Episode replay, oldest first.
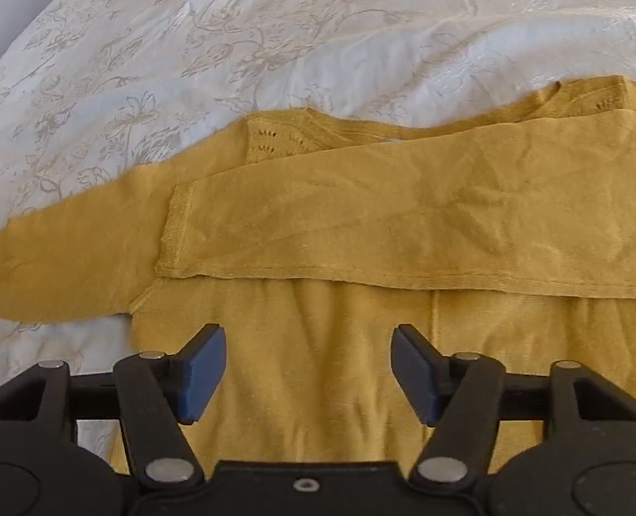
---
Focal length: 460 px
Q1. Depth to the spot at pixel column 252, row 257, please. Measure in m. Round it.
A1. 0.30 meters

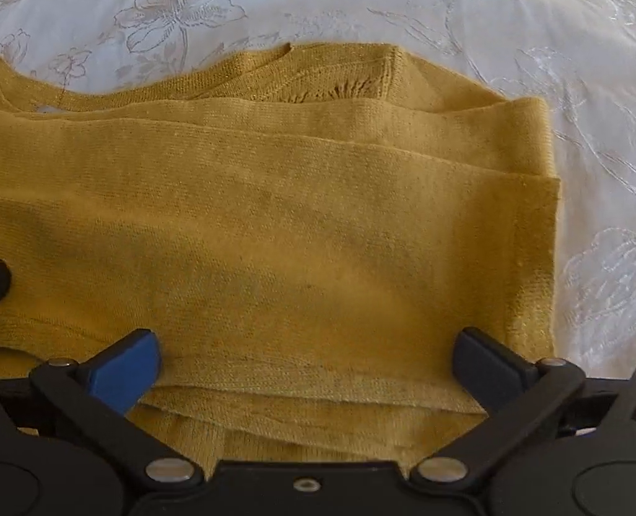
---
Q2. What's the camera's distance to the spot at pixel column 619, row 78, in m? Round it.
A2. 0.19 meters

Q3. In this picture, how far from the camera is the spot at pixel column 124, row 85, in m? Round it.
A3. 0.20 meters

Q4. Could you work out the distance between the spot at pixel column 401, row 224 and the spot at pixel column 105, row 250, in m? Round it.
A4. 0.11 meters

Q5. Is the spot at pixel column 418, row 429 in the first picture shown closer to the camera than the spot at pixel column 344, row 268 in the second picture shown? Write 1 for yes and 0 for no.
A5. 0

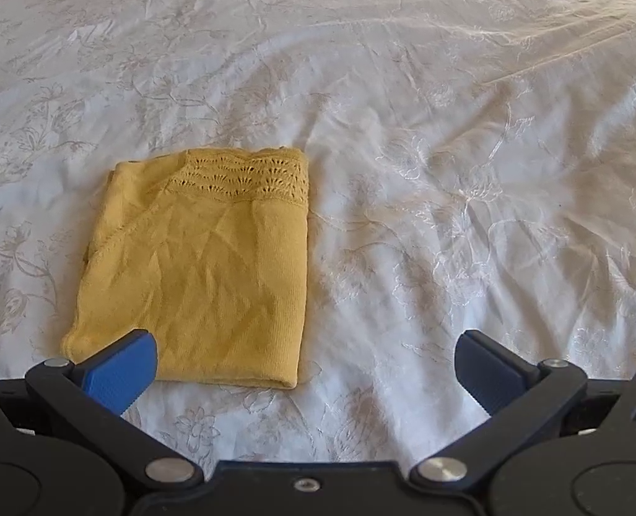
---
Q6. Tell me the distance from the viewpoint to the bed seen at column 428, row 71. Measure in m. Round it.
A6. 0.53 meters

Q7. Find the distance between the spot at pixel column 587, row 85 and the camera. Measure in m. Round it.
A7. 0.45 meters

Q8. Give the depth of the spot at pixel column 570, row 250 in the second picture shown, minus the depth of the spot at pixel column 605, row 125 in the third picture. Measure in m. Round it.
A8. -0.27 meters

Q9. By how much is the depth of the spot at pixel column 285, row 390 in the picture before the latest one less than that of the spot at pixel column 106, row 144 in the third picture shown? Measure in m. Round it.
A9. 0.37 meters

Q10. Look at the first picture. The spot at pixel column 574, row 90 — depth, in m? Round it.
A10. 0.27 meters

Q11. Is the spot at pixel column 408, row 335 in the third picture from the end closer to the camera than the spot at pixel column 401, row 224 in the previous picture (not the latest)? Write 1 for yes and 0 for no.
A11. 1

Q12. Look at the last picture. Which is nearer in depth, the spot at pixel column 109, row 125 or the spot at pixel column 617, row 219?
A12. the spot at pixel column 617, row 219

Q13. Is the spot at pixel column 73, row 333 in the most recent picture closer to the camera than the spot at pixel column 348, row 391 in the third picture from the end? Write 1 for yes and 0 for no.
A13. 0

